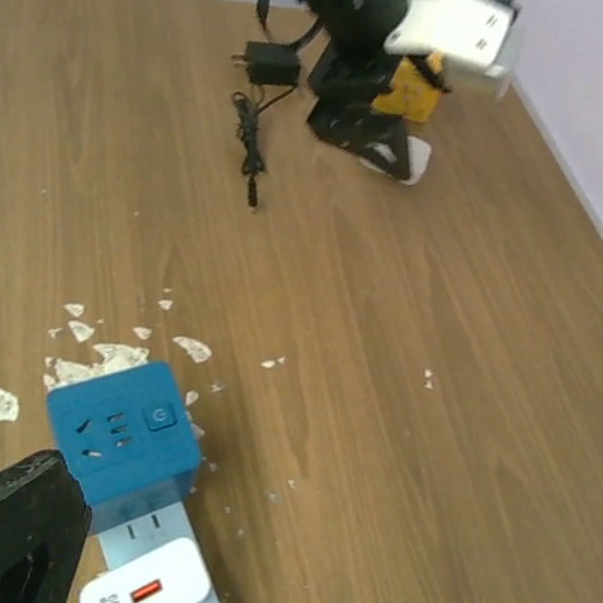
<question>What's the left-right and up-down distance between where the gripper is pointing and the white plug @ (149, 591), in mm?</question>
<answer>Left: 90 mm, down: 159 mm.</answer>
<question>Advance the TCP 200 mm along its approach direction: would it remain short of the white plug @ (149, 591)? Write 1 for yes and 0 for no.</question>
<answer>0</answer>
